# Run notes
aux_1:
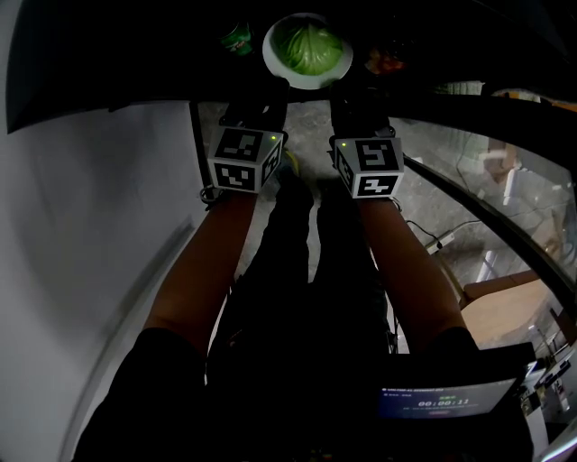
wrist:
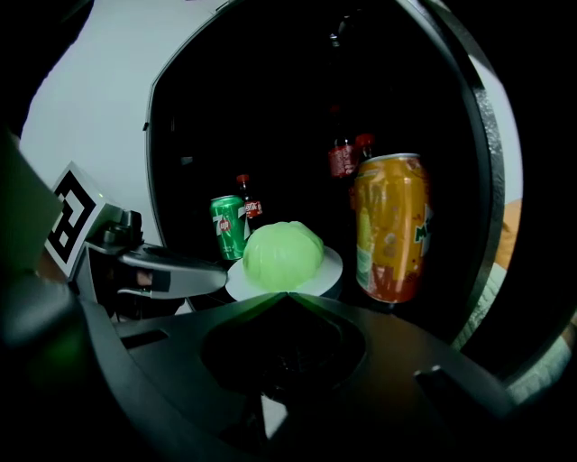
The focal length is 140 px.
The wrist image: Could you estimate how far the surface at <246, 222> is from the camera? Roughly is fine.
24 centimetres
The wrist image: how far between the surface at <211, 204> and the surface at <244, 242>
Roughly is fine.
9 centimetres
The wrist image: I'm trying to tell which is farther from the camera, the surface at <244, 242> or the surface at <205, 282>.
The surface at <244, 242>
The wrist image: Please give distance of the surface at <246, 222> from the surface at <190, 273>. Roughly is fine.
14 centimetres
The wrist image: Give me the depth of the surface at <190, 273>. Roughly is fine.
11 centimetres
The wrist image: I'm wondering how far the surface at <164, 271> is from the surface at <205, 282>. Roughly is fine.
5 centimetres
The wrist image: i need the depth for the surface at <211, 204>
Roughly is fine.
21 centimetres
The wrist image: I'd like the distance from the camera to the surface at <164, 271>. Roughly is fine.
9 centimetres
